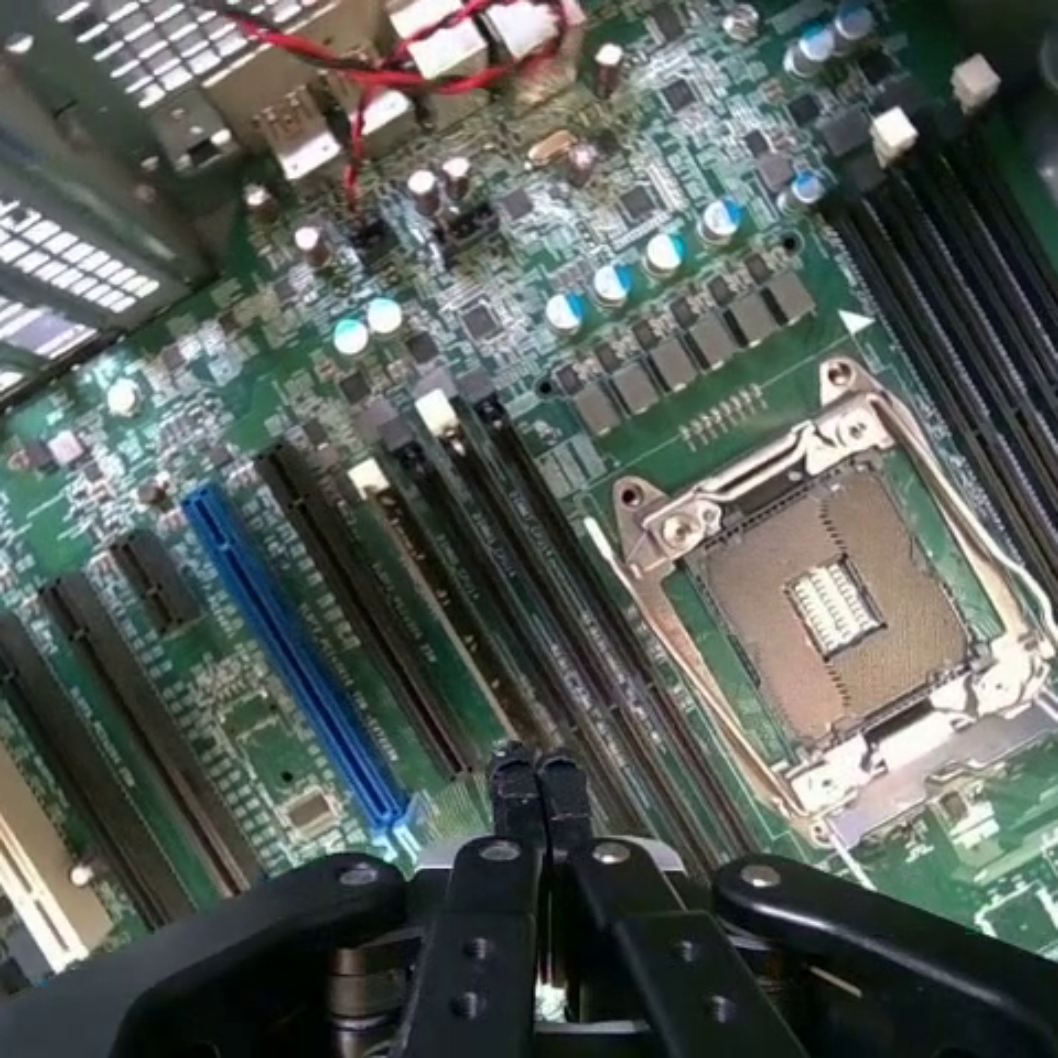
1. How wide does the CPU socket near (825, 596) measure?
7.8 cm
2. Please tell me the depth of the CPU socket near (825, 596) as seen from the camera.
20.5 cm
